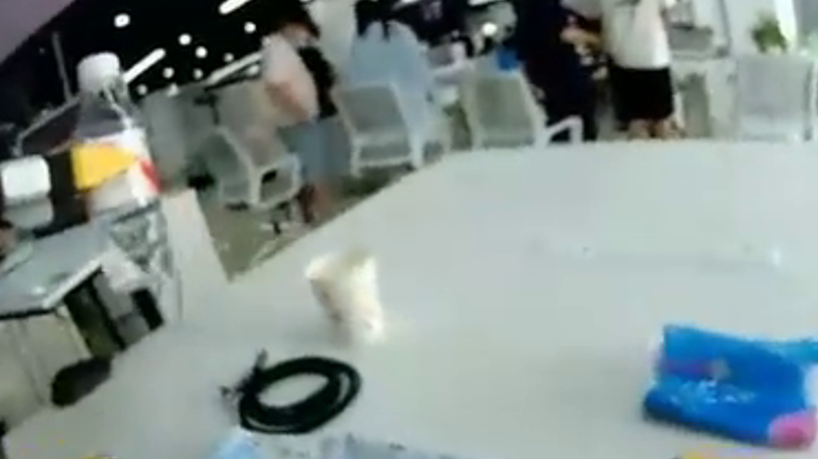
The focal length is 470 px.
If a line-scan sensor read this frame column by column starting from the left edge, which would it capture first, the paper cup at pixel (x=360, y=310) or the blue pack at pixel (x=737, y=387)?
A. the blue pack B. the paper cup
B.
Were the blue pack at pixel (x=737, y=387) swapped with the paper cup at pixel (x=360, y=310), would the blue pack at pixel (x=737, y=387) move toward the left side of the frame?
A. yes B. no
A.
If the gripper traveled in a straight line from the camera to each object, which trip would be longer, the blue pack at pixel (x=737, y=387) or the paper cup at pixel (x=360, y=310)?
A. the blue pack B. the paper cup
B.
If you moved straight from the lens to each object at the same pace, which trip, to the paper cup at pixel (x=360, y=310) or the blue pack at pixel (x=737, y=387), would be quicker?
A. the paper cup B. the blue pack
B.
